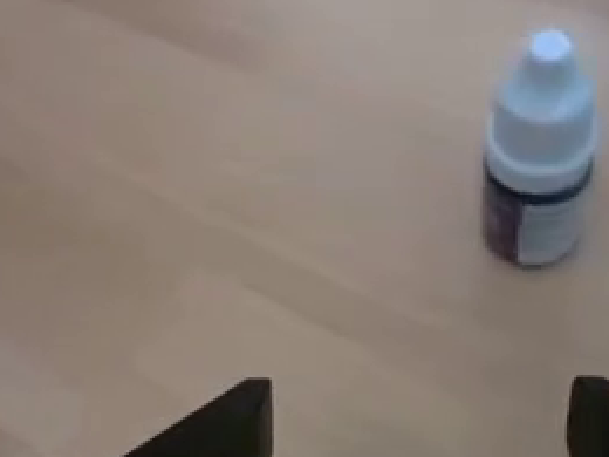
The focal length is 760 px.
* **the spot at (90, 432) depth estimate (cm):** 14.2
* **the spot at (284, 371) depth (from camera) (cm):** 14.2
* **distance camera to the spot at (286, 92) (cm):** 18.0
* **camera depth of the spot at (455, 237) (cm):** 15.0
* **3D distance between the spot at (83, 437) and the spot at (455, 237) (cm):** 8.1
* **deeper of the spot at (125, 249) and the spot at (83, 437):** spot at (125, 249)
